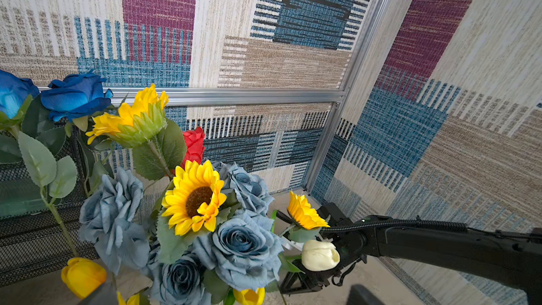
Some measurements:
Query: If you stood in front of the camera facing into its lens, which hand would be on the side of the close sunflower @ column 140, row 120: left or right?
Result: right
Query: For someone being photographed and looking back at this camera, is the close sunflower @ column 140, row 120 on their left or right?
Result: right
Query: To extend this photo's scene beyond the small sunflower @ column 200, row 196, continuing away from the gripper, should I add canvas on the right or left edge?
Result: left
